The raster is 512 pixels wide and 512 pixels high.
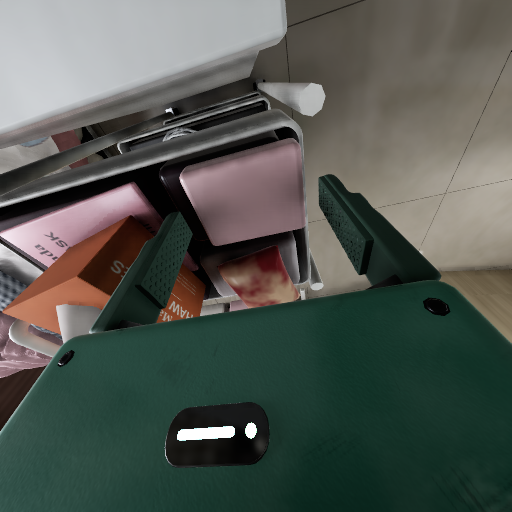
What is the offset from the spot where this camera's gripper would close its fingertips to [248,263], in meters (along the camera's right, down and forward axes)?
(-0.002, 0.043, 0.026)

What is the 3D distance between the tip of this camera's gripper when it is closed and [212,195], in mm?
28

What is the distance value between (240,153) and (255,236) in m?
0.063

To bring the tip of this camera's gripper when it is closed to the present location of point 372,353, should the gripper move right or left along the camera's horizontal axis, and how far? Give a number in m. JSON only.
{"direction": "right", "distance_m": 0.028}

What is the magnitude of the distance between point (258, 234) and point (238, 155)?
61 millimetres

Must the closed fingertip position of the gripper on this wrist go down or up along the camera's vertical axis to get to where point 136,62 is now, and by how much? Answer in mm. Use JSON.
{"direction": "up", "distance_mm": 28}

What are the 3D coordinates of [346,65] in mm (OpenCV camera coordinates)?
(282, -593, 590)

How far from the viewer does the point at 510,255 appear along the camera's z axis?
46.85 inches

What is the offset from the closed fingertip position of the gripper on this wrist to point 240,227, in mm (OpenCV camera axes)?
(-8, 13, 13)

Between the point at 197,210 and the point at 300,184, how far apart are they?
7.8cm

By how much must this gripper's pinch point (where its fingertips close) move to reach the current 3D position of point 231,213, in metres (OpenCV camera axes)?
(-0.014, 0.003, 0.004)

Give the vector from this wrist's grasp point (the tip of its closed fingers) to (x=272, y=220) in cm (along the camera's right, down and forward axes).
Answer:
(1.8, 0.8, 1.0)

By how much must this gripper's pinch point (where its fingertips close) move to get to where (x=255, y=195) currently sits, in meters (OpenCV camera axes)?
(0.005, -0.008, -0.005)

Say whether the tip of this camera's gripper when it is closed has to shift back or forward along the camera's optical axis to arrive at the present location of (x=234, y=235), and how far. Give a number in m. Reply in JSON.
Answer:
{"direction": "forward", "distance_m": 0.018}

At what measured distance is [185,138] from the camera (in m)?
0.167

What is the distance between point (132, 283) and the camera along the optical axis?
90mm

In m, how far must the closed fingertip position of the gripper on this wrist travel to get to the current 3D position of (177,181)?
0.062

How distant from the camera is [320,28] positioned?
53.8 cm

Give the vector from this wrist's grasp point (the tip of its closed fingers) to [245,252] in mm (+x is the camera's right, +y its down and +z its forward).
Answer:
(-5, 33, 43)

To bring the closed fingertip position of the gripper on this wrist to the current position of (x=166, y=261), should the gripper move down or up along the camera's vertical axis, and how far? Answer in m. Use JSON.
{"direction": "down", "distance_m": 0.039}
